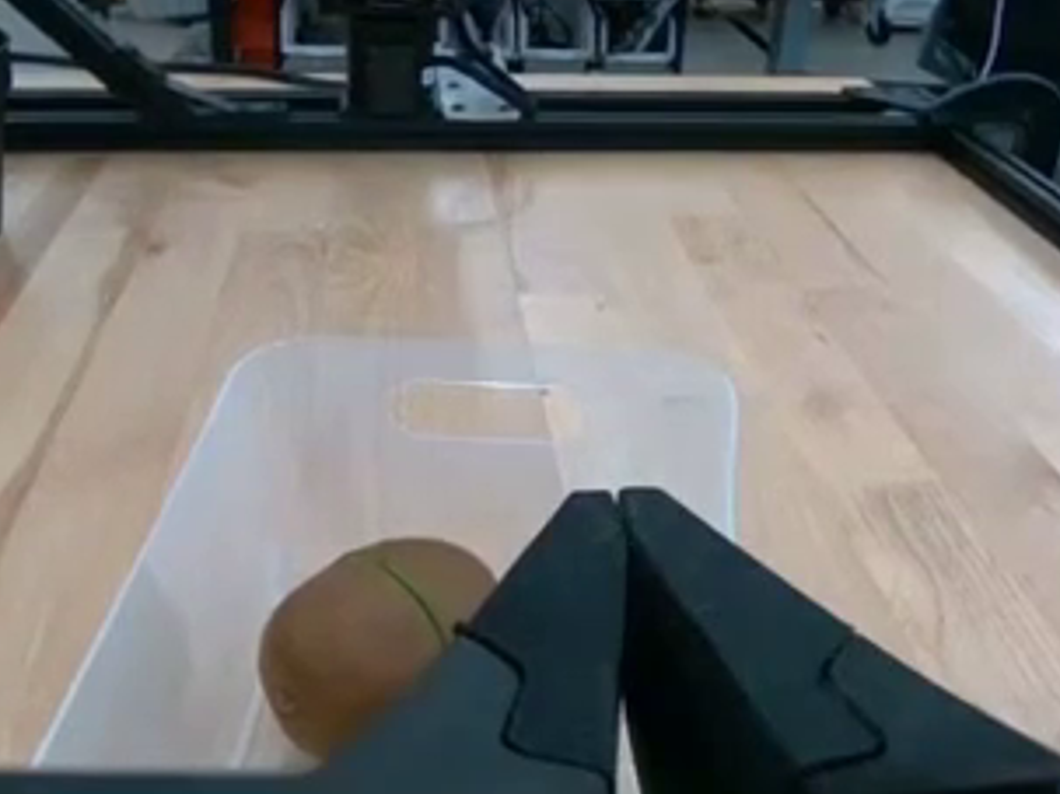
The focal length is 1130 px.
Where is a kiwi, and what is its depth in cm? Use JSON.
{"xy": [362, 627], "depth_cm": 27.7}
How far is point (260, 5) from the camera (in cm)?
248.1
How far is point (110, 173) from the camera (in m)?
0.67
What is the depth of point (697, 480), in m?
0.42
